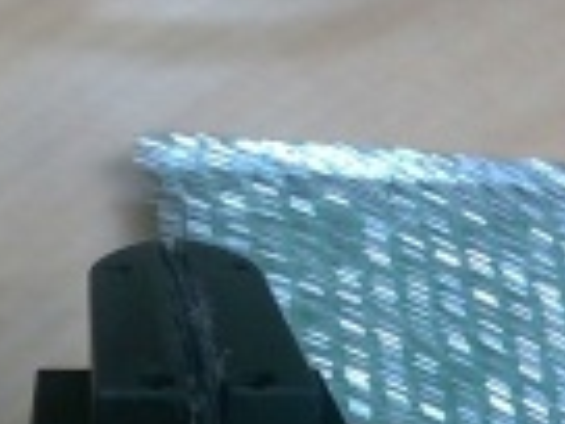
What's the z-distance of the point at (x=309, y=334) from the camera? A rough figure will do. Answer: approx. 0.16 m
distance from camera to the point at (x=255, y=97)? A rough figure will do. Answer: approx. 0.18 m
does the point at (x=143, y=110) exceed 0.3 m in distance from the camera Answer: no
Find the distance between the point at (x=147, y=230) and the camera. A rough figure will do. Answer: approx. 0.16 m
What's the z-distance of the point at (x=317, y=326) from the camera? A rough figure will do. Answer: approx. 0.16 m
